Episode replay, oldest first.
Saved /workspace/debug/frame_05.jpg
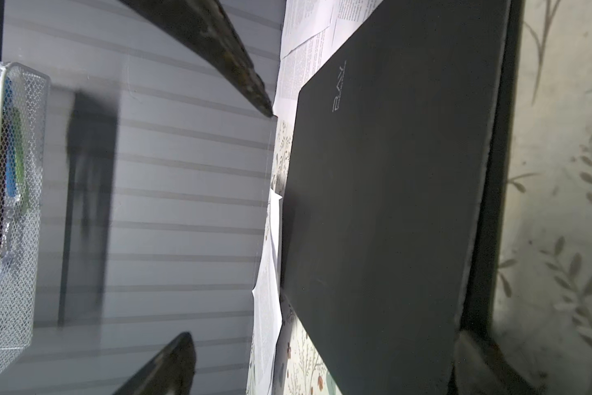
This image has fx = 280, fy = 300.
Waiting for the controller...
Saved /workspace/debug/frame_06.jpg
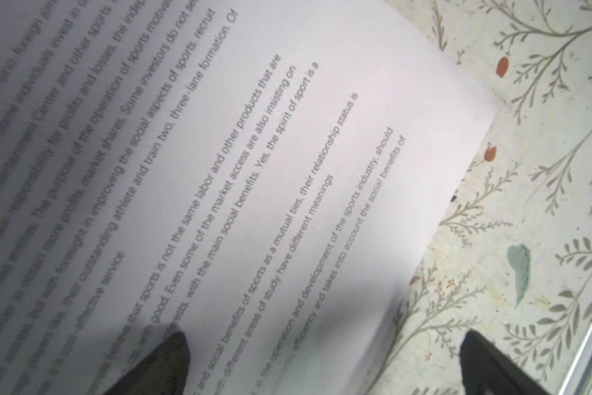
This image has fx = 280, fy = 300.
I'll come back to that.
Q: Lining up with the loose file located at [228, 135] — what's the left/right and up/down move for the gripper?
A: Left: 32 millimetres, then up: 60 millimetres
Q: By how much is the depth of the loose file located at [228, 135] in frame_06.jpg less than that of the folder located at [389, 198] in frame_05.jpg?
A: 55 millimetres
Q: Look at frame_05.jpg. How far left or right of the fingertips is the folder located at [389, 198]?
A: Right: 38 millimetres
